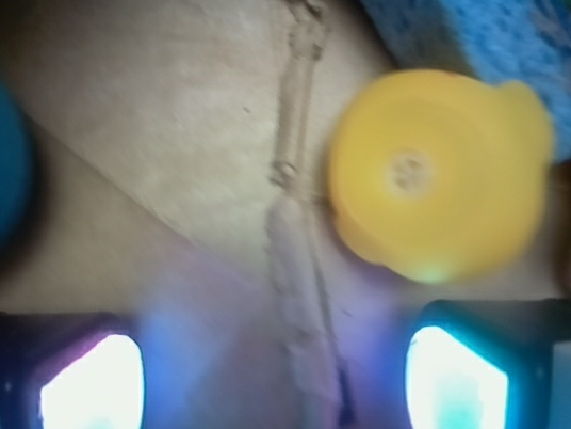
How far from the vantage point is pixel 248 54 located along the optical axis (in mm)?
75

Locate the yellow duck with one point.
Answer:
[436,171]

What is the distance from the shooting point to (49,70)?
7.1cm

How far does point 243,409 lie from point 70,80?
3.14 inches

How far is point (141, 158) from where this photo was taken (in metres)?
0.072

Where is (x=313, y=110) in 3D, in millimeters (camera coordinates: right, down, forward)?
(6, -22, 75)

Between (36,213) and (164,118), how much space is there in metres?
0.034

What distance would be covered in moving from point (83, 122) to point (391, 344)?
0.081m

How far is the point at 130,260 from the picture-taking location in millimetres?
71

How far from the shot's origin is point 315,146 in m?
0.075

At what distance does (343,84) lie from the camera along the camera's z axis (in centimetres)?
7.6

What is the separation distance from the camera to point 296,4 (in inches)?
2.97

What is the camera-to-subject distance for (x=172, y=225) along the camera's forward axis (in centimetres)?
7.2

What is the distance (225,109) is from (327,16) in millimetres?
30

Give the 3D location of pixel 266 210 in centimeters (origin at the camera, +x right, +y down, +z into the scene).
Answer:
(-0.4, -0.1, 7.4)
